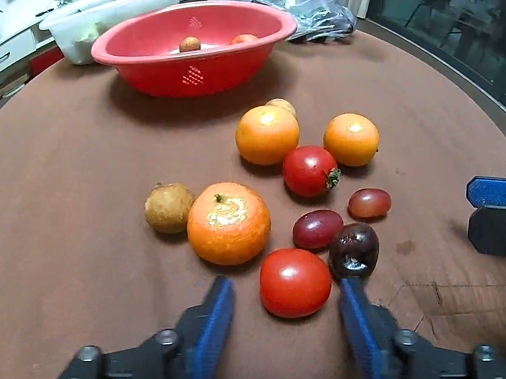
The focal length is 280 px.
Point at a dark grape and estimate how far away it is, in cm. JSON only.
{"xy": [354, 250], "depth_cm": 12.5}
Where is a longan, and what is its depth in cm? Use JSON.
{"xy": [168, 207], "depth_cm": 12.8}
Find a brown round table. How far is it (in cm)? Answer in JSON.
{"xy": [47, 195], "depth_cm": 14.7}
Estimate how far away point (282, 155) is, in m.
0.165
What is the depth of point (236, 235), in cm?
11.8
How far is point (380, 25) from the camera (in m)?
2.083
